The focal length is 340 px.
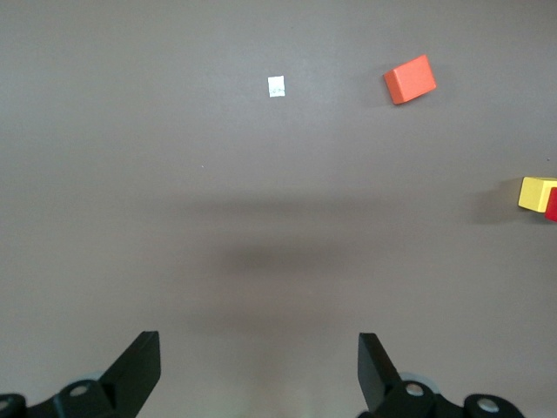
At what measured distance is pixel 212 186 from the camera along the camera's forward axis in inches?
22.04

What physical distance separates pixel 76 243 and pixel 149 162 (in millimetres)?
199

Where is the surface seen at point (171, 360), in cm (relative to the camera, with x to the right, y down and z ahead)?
(-20.8, 28.2, 63.8)

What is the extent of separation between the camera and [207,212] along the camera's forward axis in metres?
0.570

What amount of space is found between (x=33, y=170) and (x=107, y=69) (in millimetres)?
211

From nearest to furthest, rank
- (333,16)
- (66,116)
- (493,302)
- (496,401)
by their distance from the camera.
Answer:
(496,401), (333,16), (66,116), (493,302)

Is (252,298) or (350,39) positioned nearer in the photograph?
(350,39)

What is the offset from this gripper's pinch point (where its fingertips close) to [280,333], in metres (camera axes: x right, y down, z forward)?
(0.009, 0.161, 0.457)

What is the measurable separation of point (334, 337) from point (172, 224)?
0.357 meters

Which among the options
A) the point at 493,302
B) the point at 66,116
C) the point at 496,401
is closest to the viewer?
the point at 496,401

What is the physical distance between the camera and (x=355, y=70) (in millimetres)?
516

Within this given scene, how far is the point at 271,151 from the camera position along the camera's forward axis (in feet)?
1.790

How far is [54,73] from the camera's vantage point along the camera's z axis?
0.521 metres

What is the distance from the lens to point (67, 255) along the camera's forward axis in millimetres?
590

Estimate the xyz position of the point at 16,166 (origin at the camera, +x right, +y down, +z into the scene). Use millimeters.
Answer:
(-438, -76, 555)

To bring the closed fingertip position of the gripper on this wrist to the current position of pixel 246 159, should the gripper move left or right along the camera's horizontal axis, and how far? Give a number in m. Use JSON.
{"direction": "left", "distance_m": 0.046}

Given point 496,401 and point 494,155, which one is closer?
point 496,401

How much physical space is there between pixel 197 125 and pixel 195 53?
0.107 meters

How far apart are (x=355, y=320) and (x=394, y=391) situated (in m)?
0.536

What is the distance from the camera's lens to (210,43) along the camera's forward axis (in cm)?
50.9

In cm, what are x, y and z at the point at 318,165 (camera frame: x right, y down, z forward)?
(6.0, -7.6, 55.0)

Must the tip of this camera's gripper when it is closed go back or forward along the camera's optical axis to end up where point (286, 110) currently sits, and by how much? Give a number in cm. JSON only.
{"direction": "forward", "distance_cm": 36.6}

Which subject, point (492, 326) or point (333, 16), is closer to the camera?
point (333, 16)

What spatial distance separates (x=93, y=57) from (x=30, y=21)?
9.9 centimetres

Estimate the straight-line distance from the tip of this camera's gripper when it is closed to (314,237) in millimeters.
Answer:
420

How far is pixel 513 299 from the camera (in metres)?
0.602

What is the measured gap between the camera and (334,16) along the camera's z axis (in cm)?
49.9
